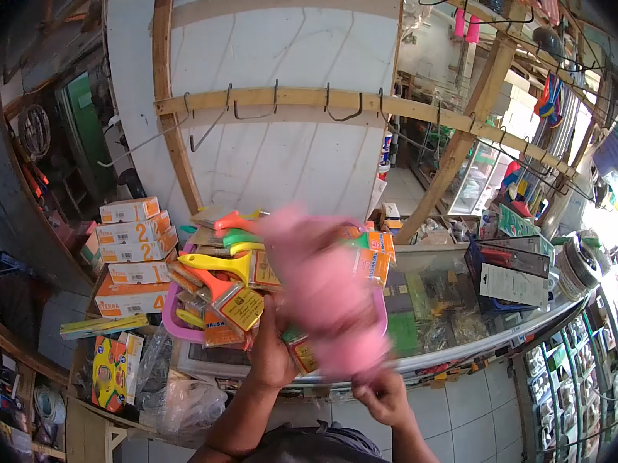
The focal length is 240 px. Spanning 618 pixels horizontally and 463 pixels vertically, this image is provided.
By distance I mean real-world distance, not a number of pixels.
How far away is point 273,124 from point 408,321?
26.76 inches

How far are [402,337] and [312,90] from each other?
0.713m

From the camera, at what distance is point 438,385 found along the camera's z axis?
1041mm

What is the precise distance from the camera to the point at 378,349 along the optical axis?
246mm

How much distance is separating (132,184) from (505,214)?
115.1 cm

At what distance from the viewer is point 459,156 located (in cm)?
53.3

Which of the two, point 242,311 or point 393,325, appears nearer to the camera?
point 242,311

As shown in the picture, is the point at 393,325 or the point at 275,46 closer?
the point at 275,46

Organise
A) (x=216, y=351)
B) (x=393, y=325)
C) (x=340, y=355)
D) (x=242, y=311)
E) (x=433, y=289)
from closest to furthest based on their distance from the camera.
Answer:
(x=340, y=355) < (x=242, y=311) < (x=216, y=351) < (x=393, y=325) < (x=433, y=289)

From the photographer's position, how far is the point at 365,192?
630mm

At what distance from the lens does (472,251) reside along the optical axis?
614 millimetres

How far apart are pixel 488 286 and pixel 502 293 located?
0.052 meters

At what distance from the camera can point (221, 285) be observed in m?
0.362

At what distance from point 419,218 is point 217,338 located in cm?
65.1

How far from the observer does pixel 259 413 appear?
0.264m

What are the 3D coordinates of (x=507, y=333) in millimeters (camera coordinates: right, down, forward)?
(595, 299, 474)

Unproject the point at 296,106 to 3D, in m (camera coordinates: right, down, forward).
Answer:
(-0.025, -0.265, 0.451)

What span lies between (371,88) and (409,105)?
3.55 inches

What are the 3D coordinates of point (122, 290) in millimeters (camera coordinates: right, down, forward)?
(-521, 162, 496)

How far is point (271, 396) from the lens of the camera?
0.257m

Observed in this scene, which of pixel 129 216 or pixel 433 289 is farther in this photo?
pixel 433 289

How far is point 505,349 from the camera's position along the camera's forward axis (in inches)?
35.69

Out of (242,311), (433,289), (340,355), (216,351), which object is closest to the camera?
(340,355)
